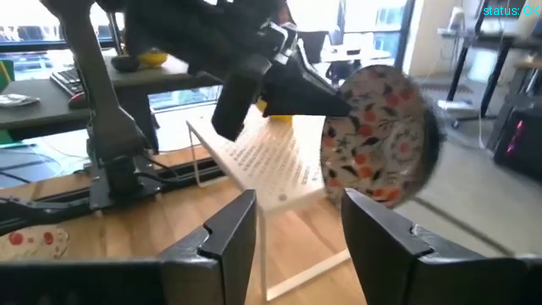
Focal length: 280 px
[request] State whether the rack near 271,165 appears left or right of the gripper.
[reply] Left.
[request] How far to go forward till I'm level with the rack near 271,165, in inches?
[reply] Around 9.7 inches.
